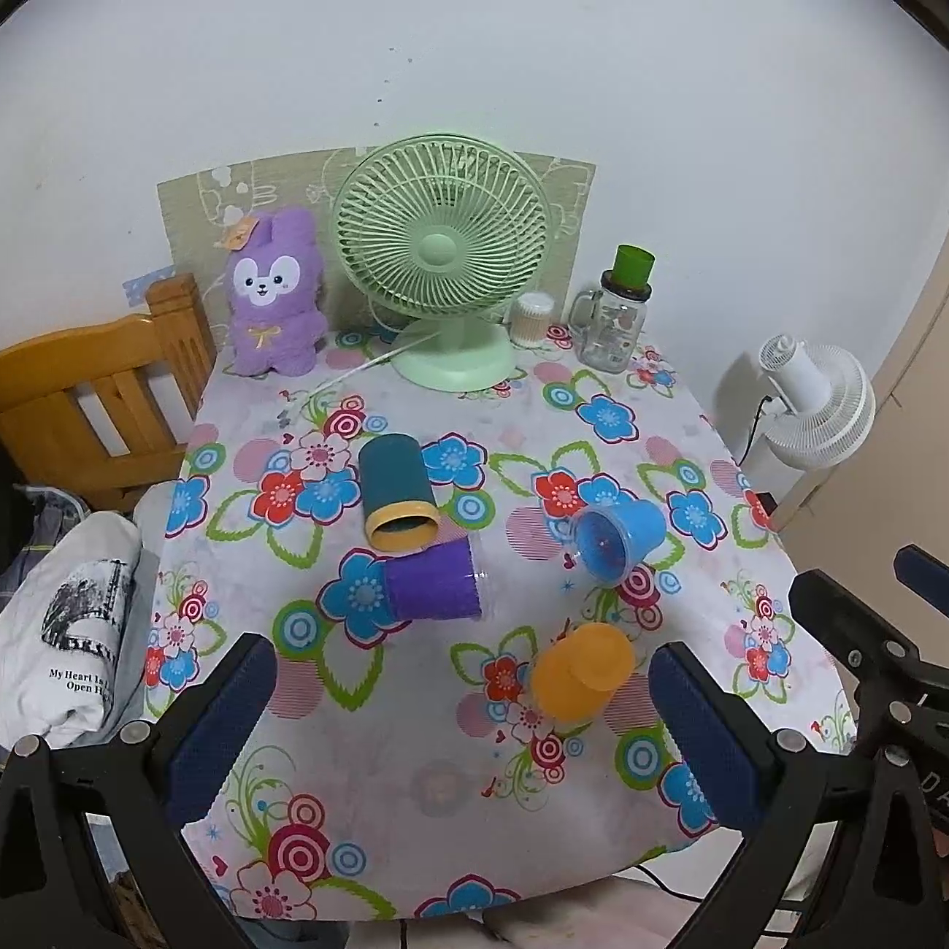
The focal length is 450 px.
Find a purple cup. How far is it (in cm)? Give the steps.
Pixel: (432, 585)
Opposite edges: (385, 593), (473, 576)
Apparent size = sqrt((473 - 385)^2 + (593 - 576)^2) = 90 px
Physical size ≈ 7.1 cm
Distance = focal length * physical size / apparent size = 450 * 7.1 / 90 = 35.5 cm
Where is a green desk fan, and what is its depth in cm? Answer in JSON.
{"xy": [445, 256], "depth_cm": 37.2}
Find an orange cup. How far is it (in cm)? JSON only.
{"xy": [582, 672], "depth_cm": 28.5}
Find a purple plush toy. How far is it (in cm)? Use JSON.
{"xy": [275, 293], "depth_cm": 48.2}
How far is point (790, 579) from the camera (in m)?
0.431
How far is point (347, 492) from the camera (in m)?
0.460
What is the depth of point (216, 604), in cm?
37.1
